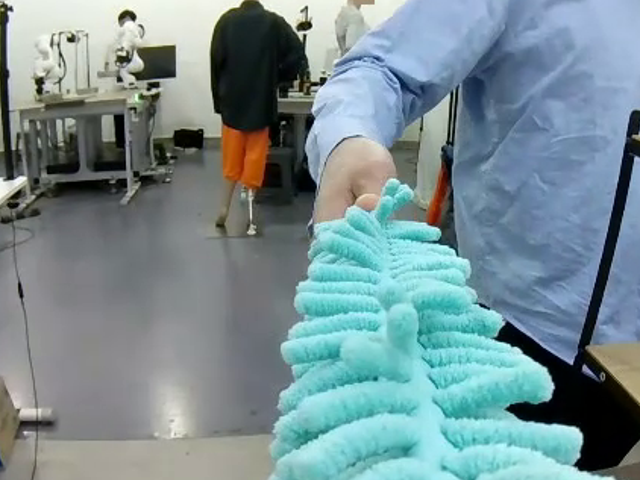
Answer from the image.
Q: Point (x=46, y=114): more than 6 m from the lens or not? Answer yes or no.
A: no
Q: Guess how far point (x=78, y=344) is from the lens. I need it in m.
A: about 2.356 m
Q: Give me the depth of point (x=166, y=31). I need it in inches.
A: about 219.5 in
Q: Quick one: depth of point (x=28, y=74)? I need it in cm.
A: about 548.7 cm
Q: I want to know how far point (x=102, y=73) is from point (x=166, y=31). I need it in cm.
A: about 105.2 cm
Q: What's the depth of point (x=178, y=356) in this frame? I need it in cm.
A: about 230.6 cm
